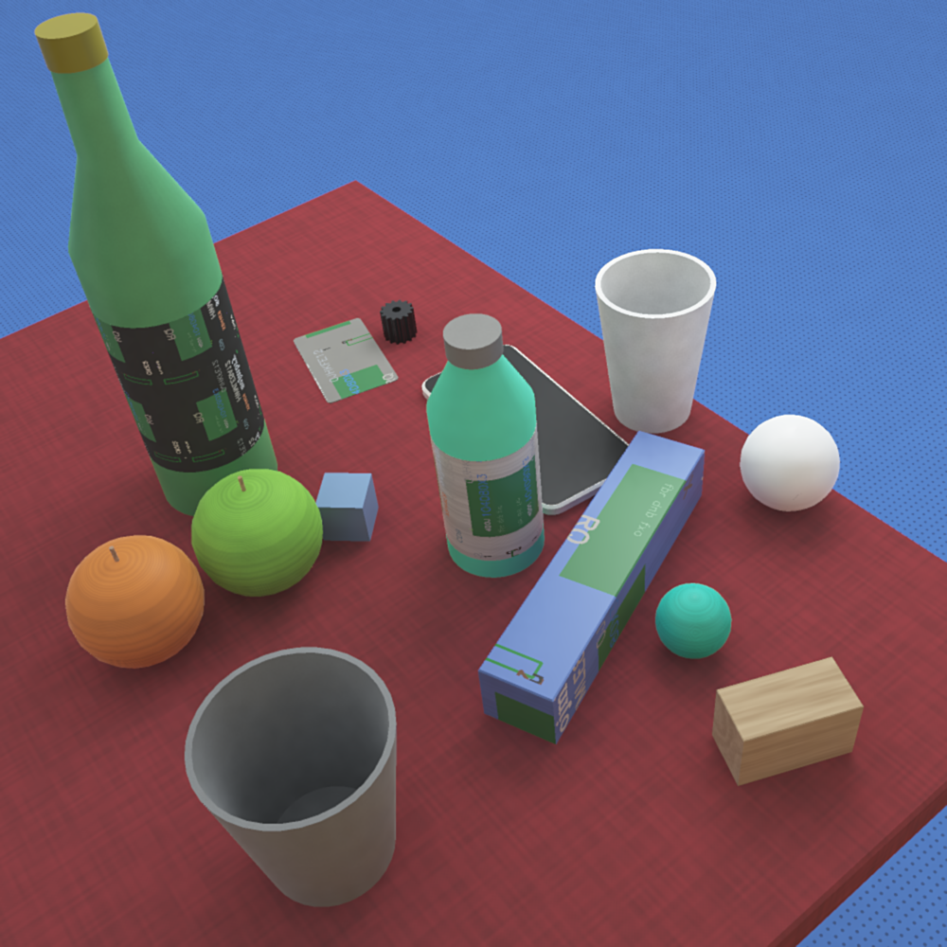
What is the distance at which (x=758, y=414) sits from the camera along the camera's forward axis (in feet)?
5.49

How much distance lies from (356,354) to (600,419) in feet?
0.64

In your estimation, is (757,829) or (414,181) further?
(414,181)

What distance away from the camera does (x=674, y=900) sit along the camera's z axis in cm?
51.1

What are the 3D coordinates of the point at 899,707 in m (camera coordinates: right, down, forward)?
(0.217, 0.119, 0.572)

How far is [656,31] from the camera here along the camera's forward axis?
8.793ft

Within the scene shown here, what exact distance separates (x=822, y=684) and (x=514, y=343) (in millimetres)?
369

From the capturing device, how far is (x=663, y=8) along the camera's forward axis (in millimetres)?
2772

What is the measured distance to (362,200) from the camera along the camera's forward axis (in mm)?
989

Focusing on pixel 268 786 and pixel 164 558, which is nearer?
pixel 268 786

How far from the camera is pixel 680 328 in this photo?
2.192ft

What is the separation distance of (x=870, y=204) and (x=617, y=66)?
0.78 meters

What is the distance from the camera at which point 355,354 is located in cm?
82.7

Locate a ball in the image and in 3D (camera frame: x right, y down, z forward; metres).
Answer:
(693,620), at (0.114, 0.076, 0.579)

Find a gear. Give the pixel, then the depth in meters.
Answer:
(399, 322), 0.820 meters

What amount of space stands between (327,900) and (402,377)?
0.39 metres

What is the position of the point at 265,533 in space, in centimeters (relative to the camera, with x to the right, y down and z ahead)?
(-11.5, 3.3, 62.0)

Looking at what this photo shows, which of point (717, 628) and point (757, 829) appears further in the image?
point (717, 628)

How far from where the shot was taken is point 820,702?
53.3cm
